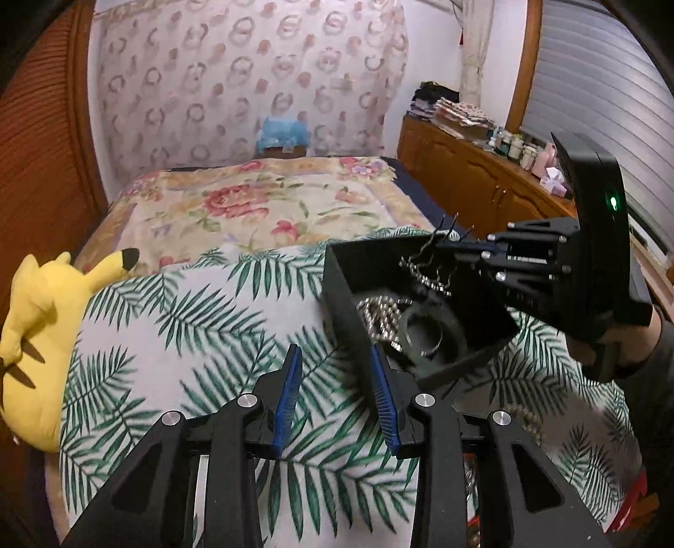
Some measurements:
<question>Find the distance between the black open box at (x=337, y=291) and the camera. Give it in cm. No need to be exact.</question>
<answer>20 cm.</answer>
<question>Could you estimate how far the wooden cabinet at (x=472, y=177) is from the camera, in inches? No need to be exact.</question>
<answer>Its depth is about 52 in.</answer>
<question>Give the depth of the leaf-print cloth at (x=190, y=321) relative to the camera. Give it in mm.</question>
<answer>It's 209 mm away.</answer>
